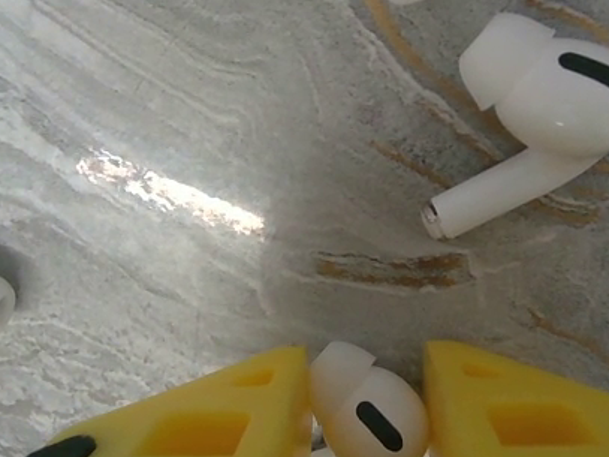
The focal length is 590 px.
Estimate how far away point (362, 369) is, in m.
0.09
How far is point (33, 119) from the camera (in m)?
0.10
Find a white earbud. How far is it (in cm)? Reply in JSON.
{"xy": [374, 418], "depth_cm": 8.4}
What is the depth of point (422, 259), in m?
0.09
